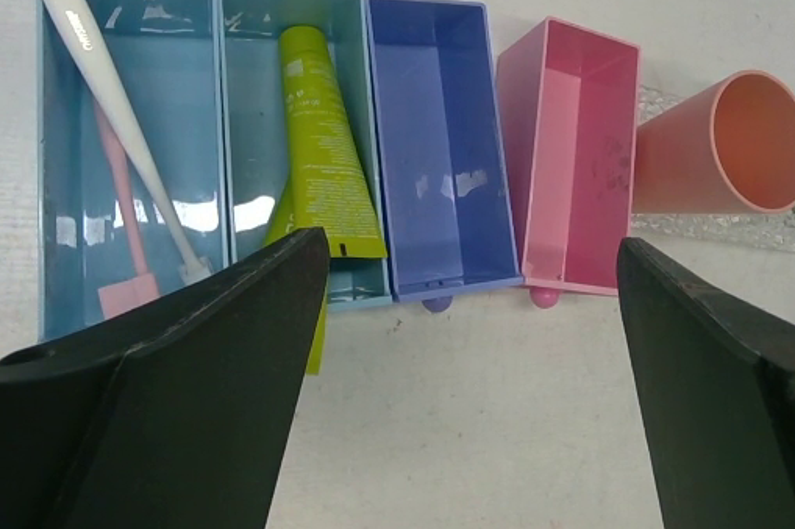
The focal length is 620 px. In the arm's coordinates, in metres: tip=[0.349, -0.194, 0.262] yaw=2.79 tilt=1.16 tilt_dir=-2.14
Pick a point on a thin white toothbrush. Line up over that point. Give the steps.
Thin white toothbrush: at (130, 131)
Spot straight below the gripper: (300, 285)
Error right in the picture ~ -0.093 m
Error up in the picture ~ 0.067 m
Picture right, in the arm's axes = (cos(yaw), sin(yaw)) = (cos(2.79), sin(2.79)) = (-0.939, 0.344)
Picture up, in the arm's axes = (-sin(yaw), cos(yaw)) = (-0.344, -0.939)
Move = error right * picture right + error up * picture up = -0.093 * (-0.939, 0.344) + 0.067 * (-0.344, -0.939) = (0.064, -0.095) m
Target = tip + move = (0.349, -0.194) + (0.064, -0.095) = (0.413, -0.289) m
Distance to move = sqrt(0.064**2 + (-0.095)**2) = 0.115 m
Lined up to begin with (within 0.02 m)? 0.115 >= 0.02, so no
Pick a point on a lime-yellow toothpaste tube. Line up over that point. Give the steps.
Lime-yellow toothpaste tube: at (322, 147)
Spot straight below the gripper: (300, 285)
Error right in the picture ~ -0.005 m (measured in the arm's xy plane; from this camera angle, the point appears right of the landing spot)
Error up in the picture ~ 0.067 m
Picture right, in the arm's axes = (cos(yaw), sin(yaw)) = (cos(2.79), sin(2.79)) = (-0.939, 0.344)
Picture up, in the arm's axes = (-sin(yaw), cos(yaw)) = (-0.344, -0.939)
Move = error right * picture right + error up * picture up = -0.005 * (-0.939, 0.344) + 0.067 * (-0.344, -0.939) = (-0.018, -0.065) m
Target = tip + move = (0.349, -0.194) + (-0.018, -0.065) = (0.331, -0.259) m
Distance to move = sqrt((-0.018)**2 + (-0.065)**2) = 0.067 m
Lined up to begin with (within 0.02 m)? 0.067 >= 0.02, so no
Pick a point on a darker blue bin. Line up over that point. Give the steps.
Darker blue bin: at (439, 147)
Spot straight below the gripper: (300, 285)
Error right in the picture ~ 0.083 m
Error up in the picture ~ 0.094 m
Picture right, in the arm's axes = (cos(yaw), sin(yaw)) = (cos(2.79), sin(2.79)) = (-0.939, 0.344)
Picture up, in the arm's axes = (-sin(yaw), cos(yaw)) = (-0.344, -0.939)
Move = error right * picture right + error up * picture up = 0.083 * (-0.939, 0.344) + 0.094 * (-0.344, -0.939) = (-0.110, -0.060) m
Target = tip + move = (0.349, -0.194) + (-0.110, -0.060) = (0.239, -0.254) m
Distance to move = sqrt((-0.110)**2 + (-0.060)**2) = 0.125 m
Lined up to begin with (within 0.02 m)? 0.125 >= 0.02, so no
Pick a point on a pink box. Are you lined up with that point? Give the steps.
Pink box: at (575, 163)
Spot straight below the gripper: (300, 285)
Error right in the picture ~ 0.190 m
Error up in the picture ~ 0.095 m
Picture right, in the arm's axes = (cos(yaw), sin(yaw)) = (cos(2.79), sin(2.79)) = (-0.939, 0.344)
Picture up, in the arm's axes = (-sin(yaw), cos(yaw)) = (-0.344, -0.939)
Move = error right * picture right + error up * picture up = 0.190 * (-0.939, 0.344) + 0.095 * (-0.344, -0.939) = (-0.211, -0.024) m
Target = tip + move = (0.349, -0.194) + (-0.211, -0.024) = (0.138, -0.218) m
Distance to move = sqrt((-0.211)**2 + (-0.024)**2) = 0.212 m
Lined up (within 0.02 m)? 0.212 >= 0.02, so no
